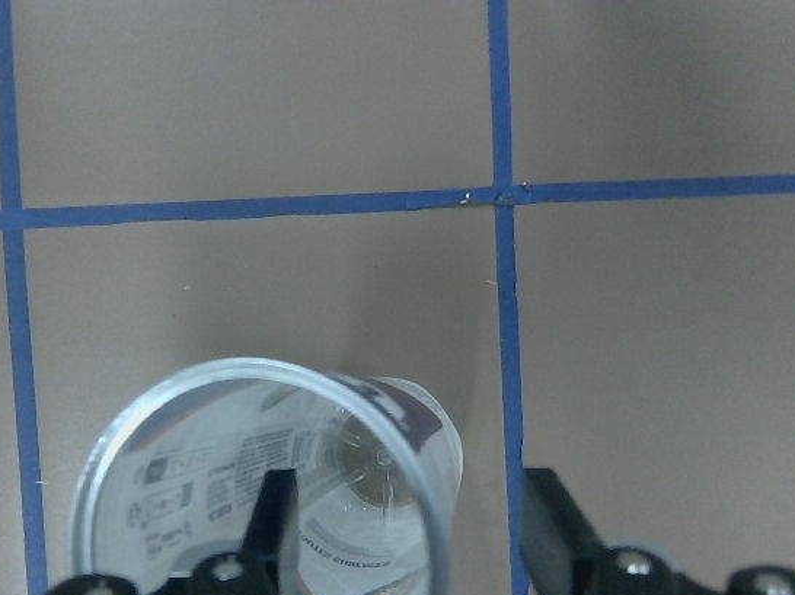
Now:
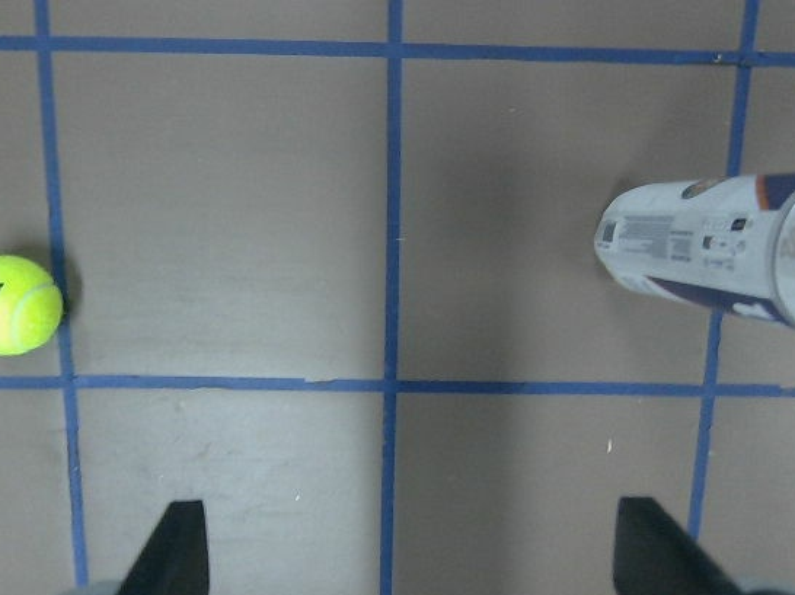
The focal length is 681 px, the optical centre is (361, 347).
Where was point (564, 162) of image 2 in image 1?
[271, 351]
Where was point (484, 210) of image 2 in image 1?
hidden
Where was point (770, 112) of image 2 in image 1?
[550, 263]
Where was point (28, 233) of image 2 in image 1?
out of view
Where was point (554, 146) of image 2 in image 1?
[254, 330]
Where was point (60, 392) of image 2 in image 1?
out of view
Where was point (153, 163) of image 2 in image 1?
out of view
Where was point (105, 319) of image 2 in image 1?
out of view
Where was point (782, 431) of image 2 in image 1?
out of view
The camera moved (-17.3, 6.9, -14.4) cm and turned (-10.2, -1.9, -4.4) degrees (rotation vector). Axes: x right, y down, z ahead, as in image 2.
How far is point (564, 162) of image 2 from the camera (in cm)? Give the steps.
Same point in image 1: (271, 351)
Lens distortion: small
Without the rotation = (271, 351) rotated by (10.2, 1.9, 4.4) degrees = (297, 223)
Disparity in x = 297 - 564 = -267 px
Pixels from centre = 297 - 361 = -64 px
Depth = (focal length * move right - pixels from centre * move ahead) / disparity = (681 * (-17.3) - (-64) * (-14.4)) / (-267) = (-11781.3 - 921.6) / (-267) = -12702.9 / (-267) = 47.6 cm
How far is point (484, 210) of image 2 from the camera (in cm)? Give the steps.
Same point in image 1: hidden, so can't triangulate
Depth ≈ 48.3 cm
